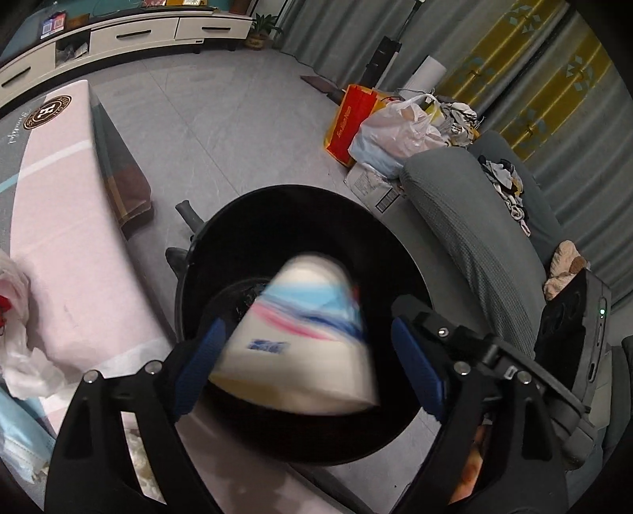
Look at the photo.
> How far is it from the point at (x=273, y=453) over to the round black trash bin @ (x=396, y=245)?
21.2 centimetres
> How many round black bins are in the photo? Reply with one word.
One
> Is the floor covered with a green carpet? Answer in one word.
No
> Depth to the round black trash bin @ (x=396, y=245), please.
23.6 centimetres
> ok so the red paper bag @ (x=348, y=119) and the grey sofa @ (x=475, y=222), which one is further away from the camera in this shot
The red paper bag
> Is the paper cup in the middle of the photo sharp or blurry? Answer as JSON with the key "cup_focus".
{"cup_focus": "blurry"}
